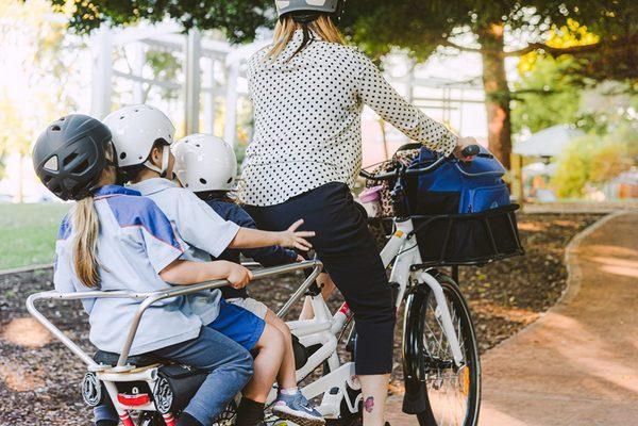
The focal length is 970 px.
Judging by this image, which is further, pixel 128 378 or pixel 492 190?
pixel 492 190

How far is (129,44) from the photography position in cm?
1622

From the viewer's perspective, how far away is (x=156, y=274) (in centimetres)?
284

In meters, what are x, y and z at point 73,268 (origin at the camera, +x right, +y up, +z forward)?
(-0.71, -0.16, 2.82)

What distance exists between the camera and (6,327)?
7.09 meters

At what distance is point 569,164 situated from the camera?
3034 centimetres

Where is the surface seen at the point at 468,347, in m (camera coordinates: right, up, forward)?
(0.67, -0.61, 4.39)

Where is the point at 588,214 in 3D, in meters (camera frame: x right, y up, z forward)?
(4.22, -0.02, 15.26)

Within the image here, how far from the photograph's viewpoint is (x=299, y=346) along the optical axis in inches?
136

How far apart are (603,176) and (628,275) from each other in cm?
2095

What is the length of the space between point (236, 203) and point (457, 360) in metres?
1.46

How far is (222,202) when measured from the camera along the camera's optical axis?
3.20m

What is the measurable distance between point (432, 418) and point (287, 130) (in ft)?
4.86

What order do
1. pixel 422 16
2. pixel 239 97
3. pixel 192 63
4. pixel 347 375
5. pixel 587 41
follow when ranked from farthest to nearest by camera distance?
pixel 239 97 > pixel 587 41 > pixel 192 63 > pixel 422 16 > pixel 347 375

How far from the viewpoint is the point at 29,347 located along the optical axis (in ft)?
21.2

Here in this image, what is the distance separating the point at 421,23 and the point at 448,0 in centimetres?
49

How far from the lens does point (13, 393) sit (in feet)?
17.8

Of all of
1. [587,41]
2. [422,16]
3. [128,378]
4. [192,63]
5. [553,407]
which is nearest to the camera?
[128,378]

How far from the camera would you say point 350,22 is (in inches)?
307

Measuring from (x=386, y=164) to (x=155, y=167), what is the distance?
126cm

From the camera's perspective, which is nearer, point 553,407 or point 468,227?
point 468,227

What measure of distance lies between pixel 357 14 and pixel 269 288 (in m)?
2.75

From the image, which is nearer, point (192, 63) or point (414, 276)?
point (414, 276)
